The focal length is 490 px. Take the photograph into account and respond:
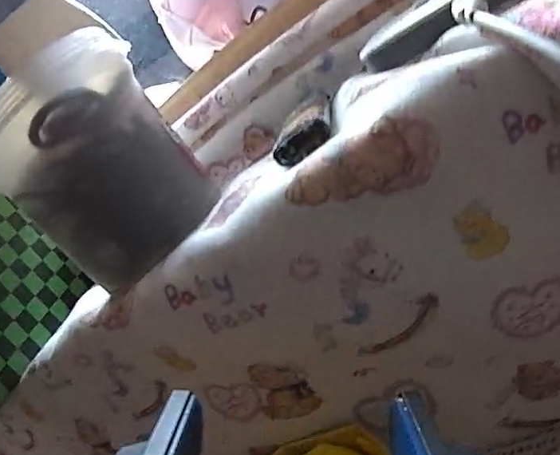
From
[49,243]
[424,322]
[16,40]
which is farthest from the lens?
[49,243]

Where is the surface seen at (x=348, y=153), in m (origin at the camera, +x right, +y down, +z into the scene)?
(0.020, -0.022, 0.144)

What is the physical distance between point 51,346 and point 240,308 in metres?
0.13

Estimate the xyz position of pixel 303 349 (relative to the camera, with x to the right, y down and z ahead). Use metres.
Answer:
(0.009, 0.045, 0.178)

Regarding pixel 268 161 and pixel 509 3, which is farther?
pixel 268 161

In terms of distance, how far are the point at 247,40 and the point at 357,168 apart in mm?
190

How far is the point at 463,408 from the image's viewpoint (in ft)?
0.59

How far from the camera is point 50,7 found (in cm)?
19.5

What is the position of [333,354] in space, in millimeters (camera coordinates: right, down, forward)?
(20, 47, 177)

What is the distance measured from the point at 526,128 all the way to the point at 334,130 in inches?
2.44

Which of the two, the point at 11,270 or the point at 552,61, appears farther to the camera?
the point at 11,270

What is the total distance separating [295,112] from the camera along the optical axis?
0.778 feet

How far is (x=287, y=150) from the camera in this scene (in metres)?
0.17

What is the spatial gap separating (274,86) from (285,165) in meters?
0.10

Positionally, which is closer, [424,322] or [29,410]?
[424,322]

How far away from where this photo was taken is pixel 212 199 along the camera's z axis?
0.22m

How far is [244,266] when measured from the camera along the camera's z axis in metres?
0.17

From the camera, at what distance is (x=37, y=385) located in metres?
0.24

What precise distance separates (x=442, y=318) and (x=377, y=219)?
0.137ft

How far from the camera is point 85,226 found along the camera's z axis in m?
0.21

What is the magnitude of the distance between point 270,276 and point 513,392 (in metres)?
0.11

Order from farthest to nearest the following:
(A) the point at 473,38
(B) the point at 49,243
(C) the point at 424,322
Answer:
(B) the point at 49,243 → (C) the point at 424,322 → (A) the point at 473,38

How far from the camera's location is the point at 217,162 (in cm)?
27.5
